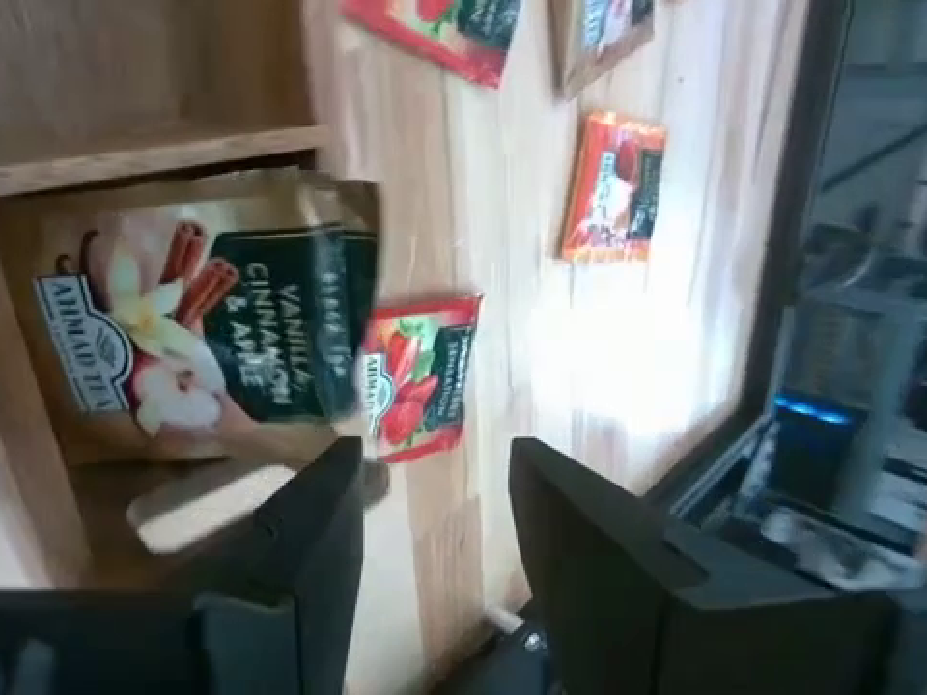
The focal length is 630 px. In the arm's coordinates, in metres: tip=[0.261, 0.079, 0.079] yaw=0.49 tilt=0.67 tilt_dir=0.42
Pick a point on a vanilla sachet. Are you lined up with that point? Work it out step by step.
Vanilla sachet: pixel (205, 319)
Where the gripper would land if lowered vertically: (334, 391)
Offset right in the picture: about -0.021 m
Offset up in the picture: about 0.017 m
Picture right, in the arm's axes = (cos(yaw), sin(yaw)) = (cos(0.49), sin(0.49)) = (0.882, 0.471)
Picture up, in the arm's axes = (-sin(yaw), cos(yaw)) = (-0.471, 0.882)
Move = offset right * picture right + offset up * picture up = -0.021 * (0.882, 0.471) + 0.017 * (-0.471, 0.882) = (-0.027, 0.005) m
Goal = tip + move = (0.261, 0.079) + (-0.027, 0.005) = (0.234, 0.084) m
Length of the move = sqrt((-0.027)^2 + 0.005^2) = 0.027 m
Lined up (within 0.02 m)? 0.027 >= 0.02, so no
